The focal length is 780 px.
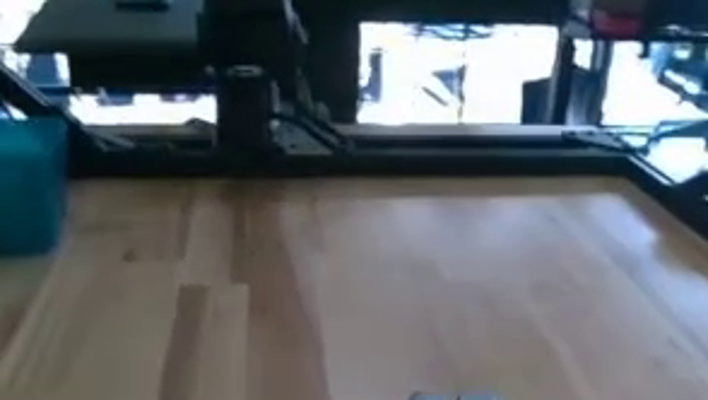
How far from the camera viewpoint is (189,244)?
0.580 metres

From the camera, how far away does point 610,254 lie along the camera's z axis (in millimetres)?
585

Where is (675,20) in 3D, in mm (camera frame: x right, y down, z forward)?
(946, -522, 2332)

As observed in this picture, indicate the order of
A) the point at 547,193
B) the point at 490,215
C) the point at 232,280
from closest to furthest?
the point at 232,280
the point at 490,215
the point at 547,193

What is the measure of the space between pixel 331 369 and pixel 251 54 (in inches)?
13.41

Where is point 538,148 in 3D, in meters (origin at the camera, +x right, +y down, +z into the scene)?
(0.186, -0.051, 0.794)

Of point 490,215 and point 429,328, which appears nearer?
point 429,328

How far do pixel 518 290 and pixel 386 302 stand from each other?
0.093 m

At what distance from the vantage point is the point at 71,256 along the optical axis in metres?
0.551

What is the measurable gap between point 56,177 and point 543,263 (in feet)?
1.158

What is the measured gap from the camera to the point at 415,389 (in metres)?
0.407

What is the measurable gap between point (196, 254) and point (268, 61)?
0.208 metres

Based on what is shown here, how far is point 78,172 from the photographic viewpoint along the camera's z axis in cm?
71.3

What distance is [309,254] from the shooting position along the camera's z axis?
56.8 cm

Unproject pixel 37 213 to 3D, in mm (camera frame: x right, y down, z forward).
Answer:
(-214, 10, 541)

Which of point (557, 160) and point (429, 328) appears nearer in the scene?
point (429, 328)

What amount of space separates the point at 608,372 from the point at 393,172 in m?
0.356

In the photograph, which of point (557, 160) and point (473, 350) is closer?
point (473, 350)

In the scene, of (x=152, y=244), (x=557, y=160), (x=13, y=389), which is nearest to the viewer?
(x=13, y=389)

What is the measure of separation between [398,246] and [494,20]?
2.159 ft

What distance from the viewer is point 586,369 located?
1.408 ft

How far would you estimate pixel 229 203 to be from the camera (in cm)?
66.1

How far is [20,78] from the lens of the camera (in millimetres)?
700
